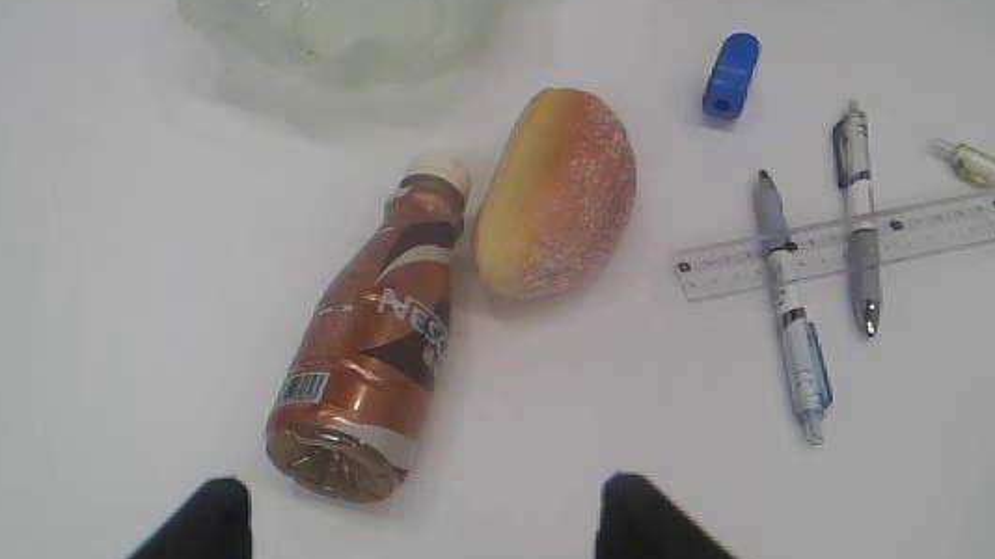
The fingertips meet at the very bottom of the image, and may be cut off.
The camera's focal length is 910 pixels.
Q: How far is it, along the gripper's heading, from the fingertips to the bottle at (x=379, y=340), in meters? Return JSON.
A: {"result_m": 0.220}
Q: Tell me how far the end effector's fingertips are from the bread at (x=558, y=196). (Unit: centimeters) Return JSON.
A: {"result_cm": 28.7}
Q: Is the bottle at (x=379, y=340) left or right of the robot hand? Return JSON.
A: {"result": "left"}
